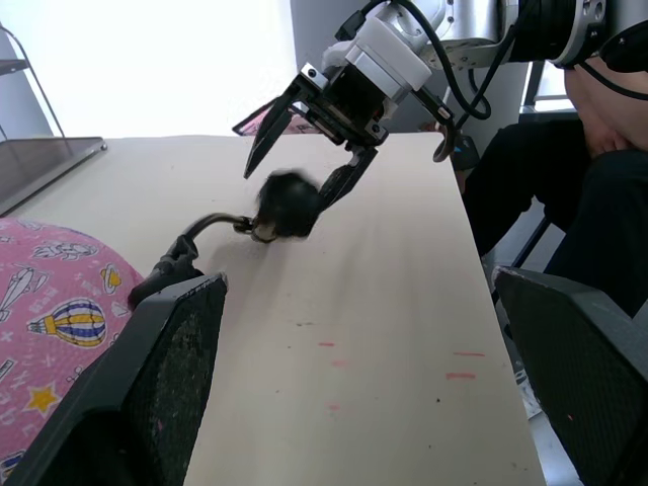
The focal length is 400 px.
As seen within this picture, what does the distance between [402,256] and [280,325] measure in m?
0.14

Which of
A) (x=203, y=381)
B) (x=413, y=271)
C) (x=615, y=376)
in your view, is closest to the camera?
(x=615, y=376)

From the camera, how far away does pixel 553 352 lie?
78 mm

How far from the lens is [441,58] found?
0.30m

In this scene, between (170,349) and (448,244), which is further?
(448,244)

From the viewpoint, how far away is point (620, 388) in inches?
2.39

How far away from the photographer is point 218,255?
1.330 feet

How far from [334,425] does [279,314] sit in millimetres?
111

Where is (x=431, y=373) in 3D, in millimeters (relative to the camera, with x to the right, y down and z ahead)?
(75, 92, 277)

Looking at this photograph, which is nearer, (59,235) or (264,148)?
(59,235)

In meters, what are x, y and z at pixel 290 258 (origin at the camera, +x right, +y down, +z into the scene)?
(-0.034, 0.017, 0.397)

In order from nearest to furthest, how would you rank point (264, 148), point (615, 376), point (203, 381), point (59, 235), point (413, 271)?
1. point (615, 376)
2. point (203, 381)
3. point (59, 235)
4. point (264, 148)
5. point (413, 271)

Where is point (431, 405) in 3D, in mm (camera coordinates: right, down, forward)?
(69, 106, 256)

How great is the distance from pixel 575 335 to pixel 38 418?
0.15m

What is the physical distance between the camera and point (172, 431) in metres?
0.07

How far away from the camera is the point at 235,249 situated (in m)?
0.41

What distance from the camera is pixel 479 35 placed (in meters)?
0.32

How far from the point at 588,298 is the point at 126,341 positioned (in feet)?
0.27

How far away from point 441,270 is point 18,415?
32.5cm

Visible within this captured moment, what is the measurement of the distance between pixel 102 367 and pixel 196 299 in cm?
2.4

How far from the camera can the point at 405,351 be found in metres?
0.29

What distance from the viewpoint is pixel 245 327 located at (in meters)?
0.32

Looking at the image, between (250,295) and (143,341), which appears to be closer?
(143,341)
